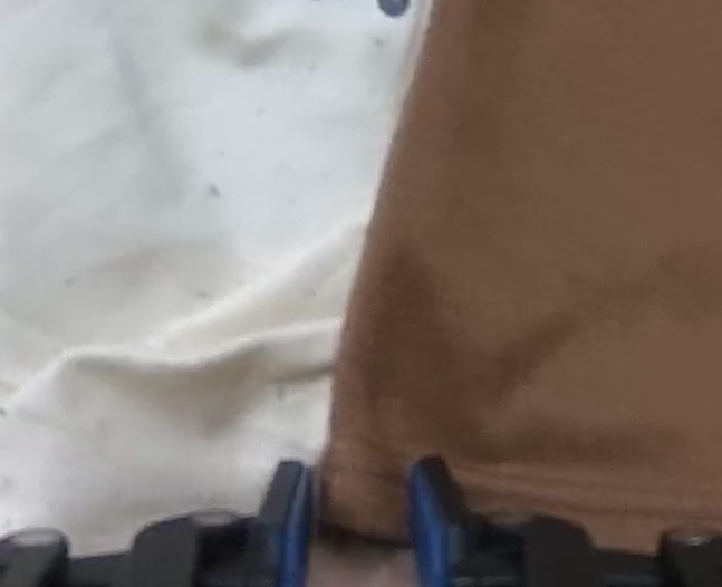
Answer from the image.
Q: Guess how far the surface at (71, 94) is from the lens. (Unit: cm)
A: About 16.4 cm.
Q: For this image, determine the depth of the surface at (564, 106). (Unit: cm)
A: About 18.6 cm.
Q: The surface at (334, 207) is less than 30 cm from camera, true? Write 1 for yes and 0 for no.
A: 1
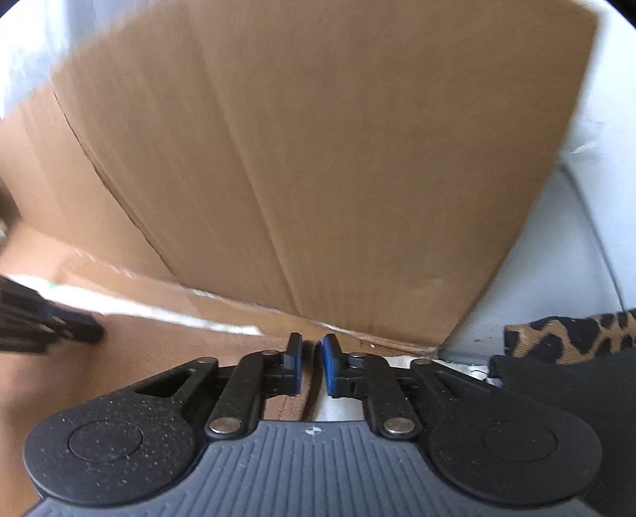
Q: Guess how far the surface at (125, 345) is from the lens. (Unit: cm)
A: About 19.9 cm.
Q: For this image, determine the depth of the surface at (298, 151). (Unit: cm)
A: About 11.6 cm.
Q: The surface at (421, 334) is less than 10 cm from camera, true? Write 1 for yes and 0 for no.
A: 0
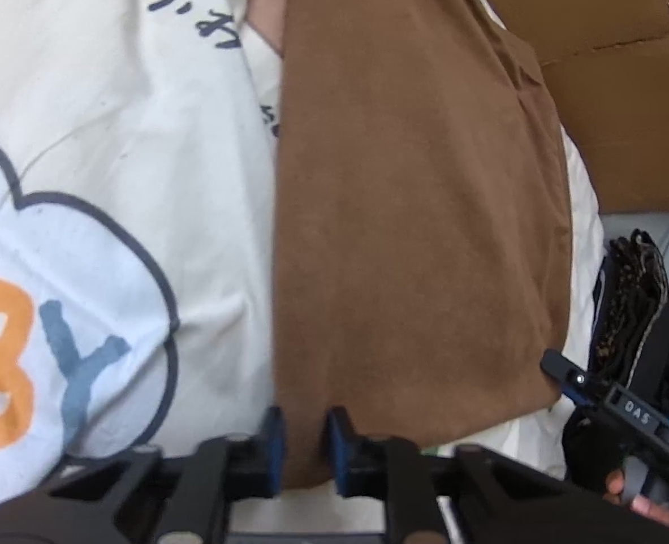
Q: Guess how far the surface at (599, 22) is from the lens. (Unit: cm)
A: About 34.7 cm.
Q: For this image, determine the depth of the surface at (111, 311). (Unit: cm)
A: About 12.0 cm.
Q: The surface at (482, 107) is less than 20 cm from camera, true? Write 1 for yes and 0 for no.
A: 0
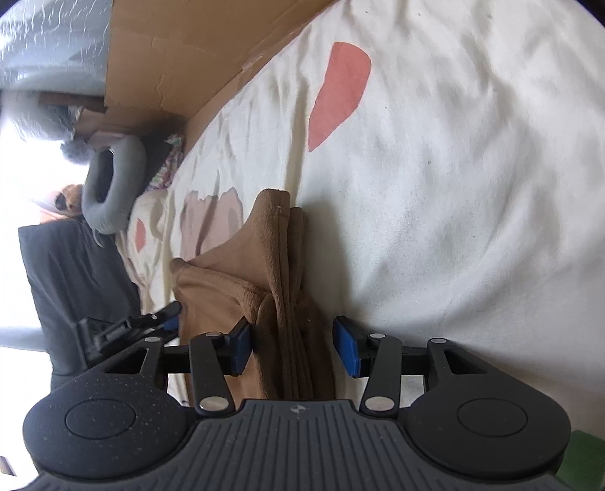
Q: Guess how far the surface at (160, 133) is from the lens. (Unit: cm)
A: About 61.7 cm.
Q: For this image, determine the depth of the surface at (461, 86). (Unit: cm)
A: About 9.4 cm.
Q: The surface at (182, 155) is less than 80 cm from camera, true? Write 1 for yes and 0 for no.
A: 1
